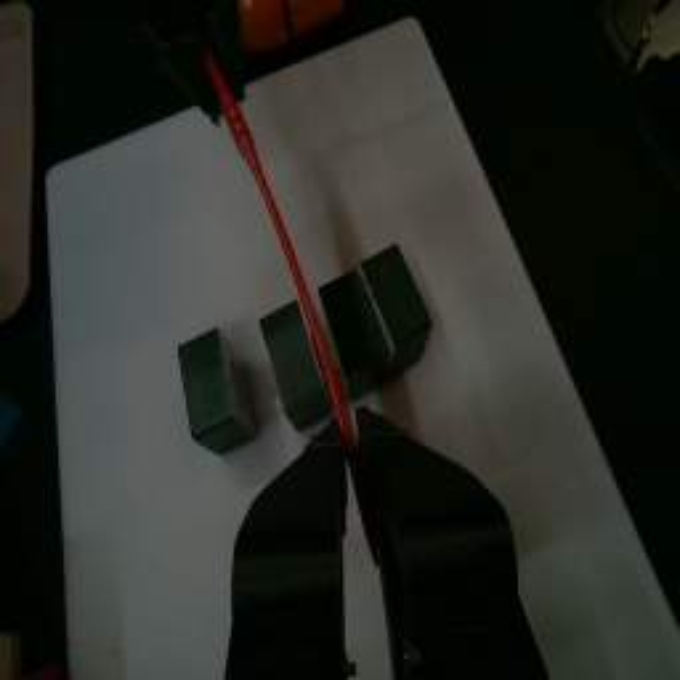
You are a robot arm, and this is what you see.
how far away is the sushi roll at column 298, row 359 from the camera in this shot
(Unit: meters) Answer in JSON. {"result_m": 0.159}
Distance of the white board at column 134, row 266 from camera < 0.1 m? Answer in JSON. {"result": false}
Compute the depth of pixel column 91, row 604 in camera coordinates. (Unit: meters) Answer in JSON. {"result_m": 0.169}
How far away does pixel column 418, row 455 sit from the point where this was shot? (Unit: meters) Answer in JSON. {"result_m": 0.096}
